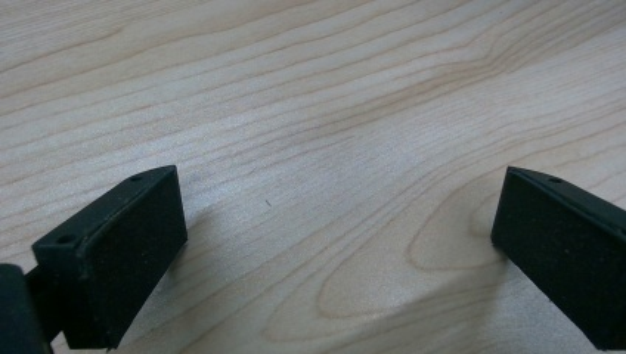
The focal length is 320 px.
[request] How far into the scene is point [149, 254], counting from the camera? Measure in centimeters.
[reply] 7.0
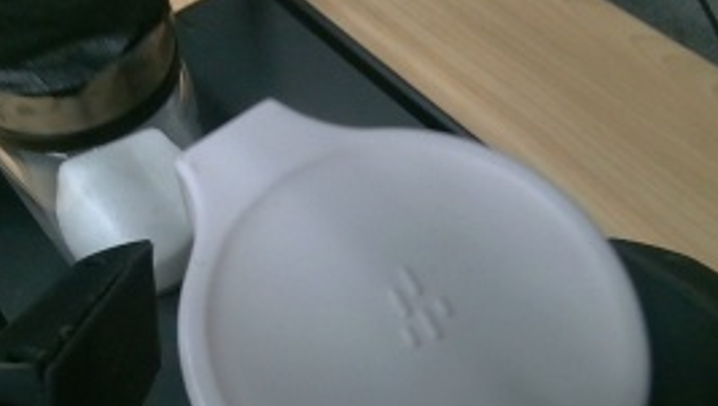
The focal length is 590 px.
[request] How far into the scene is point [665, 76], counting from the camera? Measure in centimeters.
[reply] 31.2
